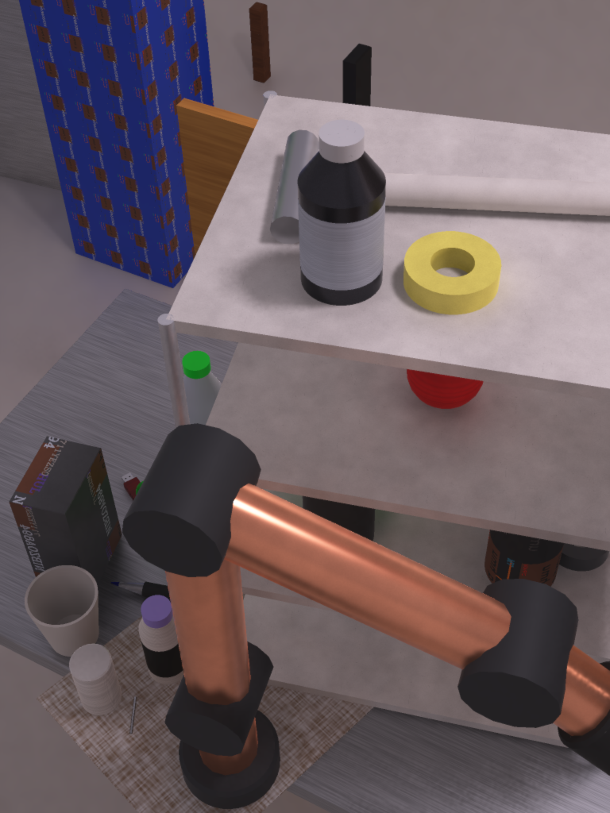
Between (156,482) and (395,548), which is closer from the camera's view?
(156,482)

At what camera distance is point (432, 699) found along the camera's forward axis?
1.169 meters

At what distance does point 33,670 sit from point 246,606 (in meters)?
0.982

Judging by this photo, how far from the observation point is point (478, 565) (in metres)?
1.076

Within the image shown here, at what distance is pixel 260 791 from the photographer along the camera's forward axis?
1.102 meters

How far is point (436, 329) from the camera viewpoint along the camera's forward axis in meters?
0.810

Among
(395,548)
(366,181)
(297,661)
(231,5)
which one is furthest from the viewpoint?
(231,5)

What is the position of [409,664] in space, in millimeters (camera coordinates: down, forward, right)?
(267, 1196, 108)

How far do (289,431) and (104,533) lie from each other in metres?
0.387

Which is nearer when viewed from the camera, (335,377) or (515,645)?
(515,645)

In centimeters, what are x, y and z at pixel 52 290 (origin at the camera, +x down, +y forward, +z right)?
(-27.8, 277.1, -60.8)

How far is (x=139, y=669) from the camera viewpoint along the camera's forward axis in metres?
1.213

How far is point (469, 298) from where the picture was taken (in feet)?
2.654

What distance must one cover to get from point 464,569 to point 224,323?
38.9 centimetres

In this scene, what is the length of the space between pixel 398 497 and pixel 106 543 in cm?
47.7

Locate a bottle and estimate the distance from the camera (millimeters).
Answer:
(341, 217), 769 millimeters

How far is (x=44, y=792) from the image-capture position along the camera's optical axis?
1936mm

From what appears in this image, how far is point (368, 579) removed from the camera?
809 mm
